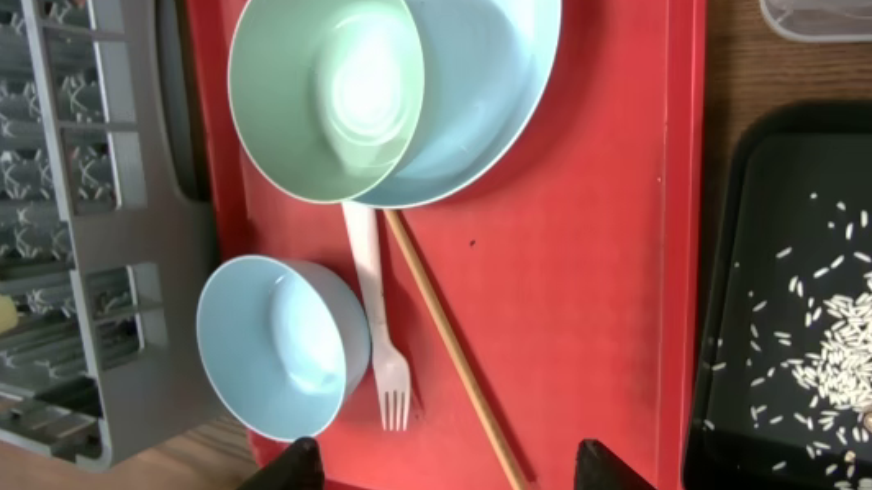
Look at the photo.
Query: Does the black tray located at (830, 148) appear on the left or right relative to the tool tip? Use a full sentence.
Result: Relative to my fingers, the black tray located at (830, 148) is on my right.
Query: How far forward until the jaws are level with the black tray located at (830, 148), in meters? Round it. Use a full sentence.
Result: Counting only the direction the gripper points, the black tray located at (830, 148) is ahead of the jaw tips by 0.16 m.
